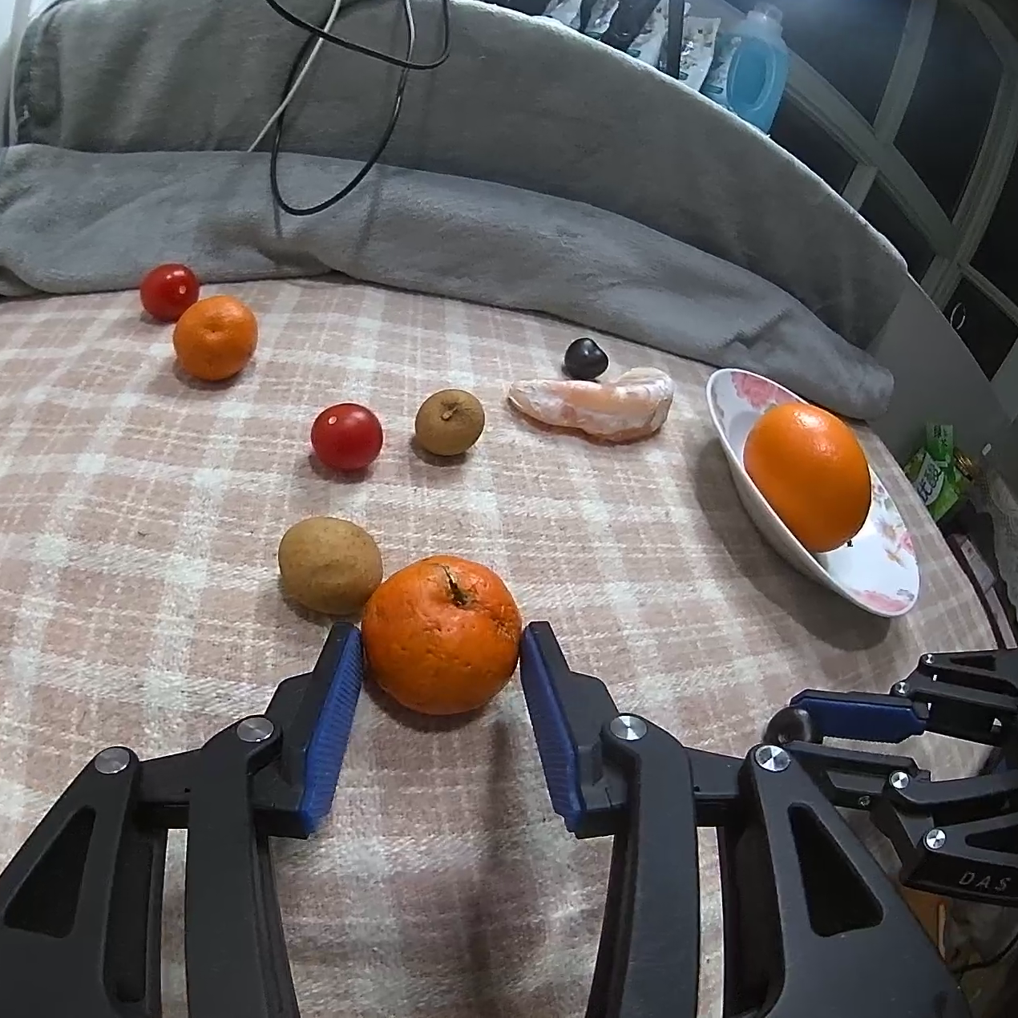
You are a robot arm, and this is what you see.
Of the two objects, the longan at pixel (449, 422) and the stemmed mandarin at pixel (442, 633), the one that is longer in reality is the stemmed mandarin.
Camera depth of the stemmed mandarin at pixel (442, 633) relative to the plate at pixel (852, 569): closer.
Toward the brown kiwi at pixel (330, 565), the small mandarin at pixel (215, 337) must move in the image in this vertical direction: down.
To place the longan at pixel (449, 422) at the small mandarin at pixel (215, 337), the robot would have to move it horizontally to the left in the image.
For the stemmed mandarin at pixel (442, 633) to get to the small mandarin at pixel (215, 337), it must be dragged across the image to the left.
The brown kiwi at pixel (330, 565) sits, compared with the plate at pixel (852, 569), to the left in the photo.
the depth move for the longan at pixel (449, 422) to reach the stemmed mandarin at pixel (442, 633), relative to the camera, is closer
